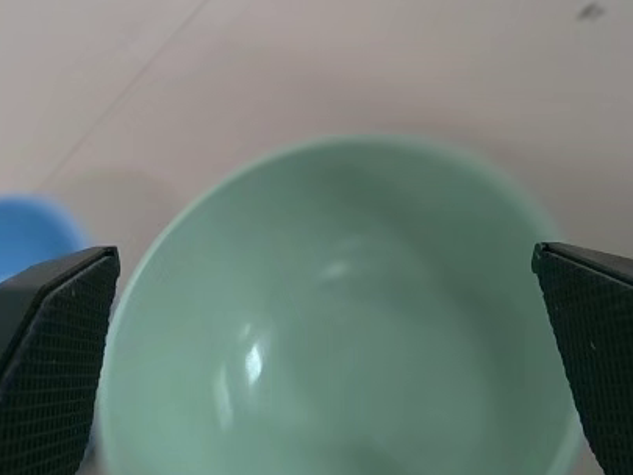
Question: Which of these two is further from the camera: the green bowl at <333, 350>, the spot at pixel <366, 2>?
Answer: the spot at pixel <366, 2>

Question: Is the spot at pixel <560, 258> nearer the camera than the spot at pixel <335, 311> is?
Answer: yes

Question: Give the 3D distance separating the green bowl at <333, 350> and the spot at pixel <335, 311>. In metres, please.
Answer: 0.013 m

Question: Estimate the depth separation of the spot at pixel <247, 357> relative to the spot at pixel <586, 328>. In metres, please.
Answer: 0.120 m

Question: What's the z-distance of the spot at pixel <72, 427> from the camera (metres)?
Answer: 0.079 m

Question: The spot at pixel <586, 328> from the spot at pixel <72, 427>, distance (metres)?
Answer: 0.072 m

